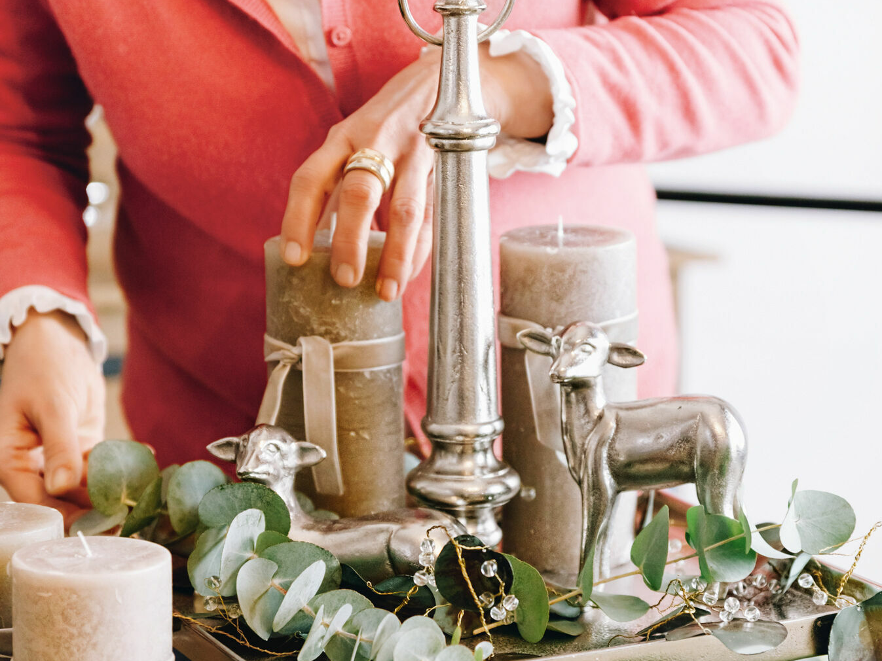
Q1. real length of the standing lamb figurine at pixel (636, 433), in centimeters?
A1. 14cm.

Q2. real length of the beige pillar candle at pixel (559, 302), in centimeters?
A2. 19cm.

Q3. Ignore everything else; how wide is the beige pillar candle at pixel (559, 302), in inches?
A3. 3in.

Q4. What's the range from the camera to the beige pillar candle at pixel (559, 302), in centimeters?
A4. 97cm.

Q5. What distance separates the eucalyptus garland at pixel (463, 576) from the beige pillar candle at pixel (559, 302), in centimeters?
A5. 17cm.

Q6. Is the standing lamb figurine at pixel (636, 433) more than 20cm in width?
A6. No.

